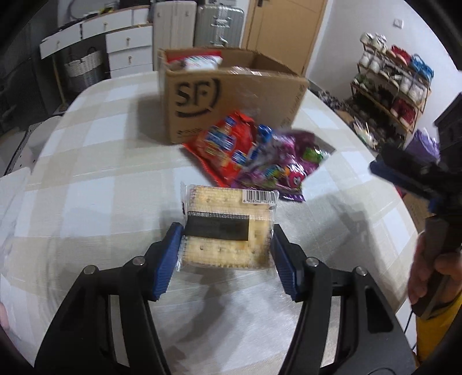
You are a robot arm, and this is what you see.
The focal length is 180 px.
Going straight from the red snack packet at <222, 147> to the cardboard box at <268, 93> covers 10.3 centimeters.
To fit around the red snack packet at <222, 147>, the fingers should spread 7.9 centimeters.
